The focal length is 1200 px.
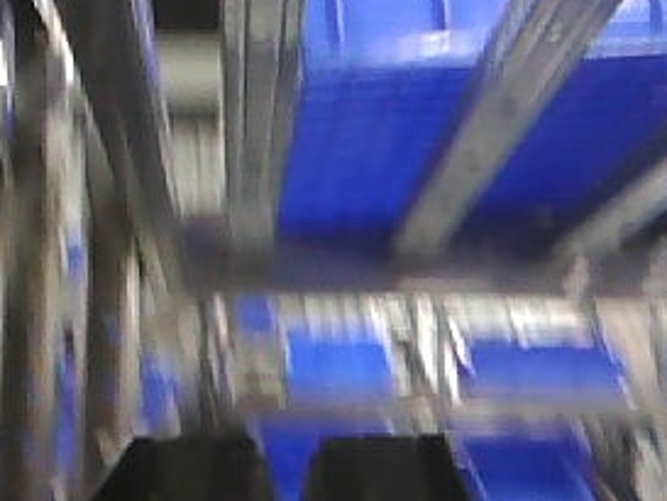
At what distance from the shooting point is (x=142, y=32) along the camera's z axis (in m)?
0.60

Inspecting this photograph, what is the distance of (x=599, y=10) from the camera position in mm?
593

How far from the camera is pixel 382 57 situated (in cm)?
76.1

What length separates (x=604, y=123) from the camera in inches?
33.14

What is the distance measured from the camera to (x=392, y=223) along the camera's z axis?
1013 millimetres

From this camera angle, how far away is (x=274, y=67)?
693mm

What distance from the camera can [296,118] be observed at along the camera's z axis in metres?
0.81
